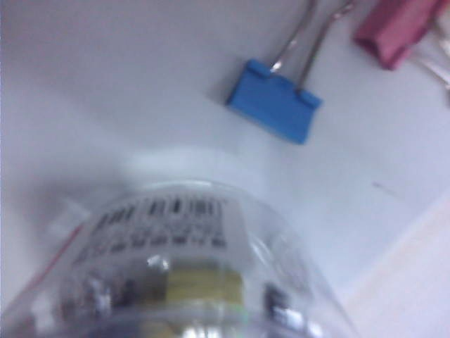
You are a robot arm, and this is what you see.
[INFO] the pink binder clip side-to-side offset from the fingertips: Right 55 millimeters
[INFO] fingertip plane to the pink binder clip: 34 millimeters
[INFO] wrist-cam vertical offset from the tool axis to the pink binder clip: Up 71 millimeters
